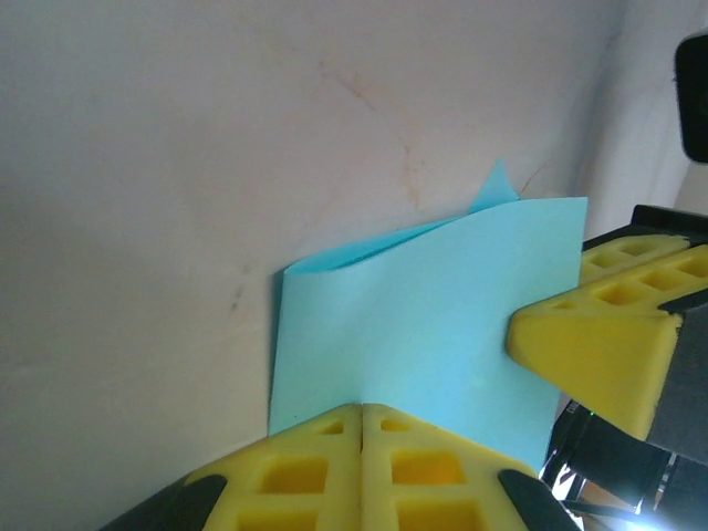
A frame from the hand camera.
How far does the paper plane at (426, 321) lie from the point of view of this shot?
0.097 m.
Depth reading at pixel (324, 323)?
0.074 m.
Report the point-to-point distance between pixel (660, 153) and the paper plane at (426, 321).
0.292 m.
Which lies at a shorter distance from the camera: pixel (660, 153) or pixel (237, 429)?
Pixel (237, 429).
I'm wondering how far pixel (496, 172) is from pixel (237, 429).
0.083 m.
Pixel (508, 167) and pixel (364, 62): which one is nearer to the camera?
Pixel (364, 62).
Checking: how far is pixel (496, 172) from my camera right now?
0.108 m.
Checking: how far is pixel (563, 42) from pixel (508, 167)?
0.036 m.
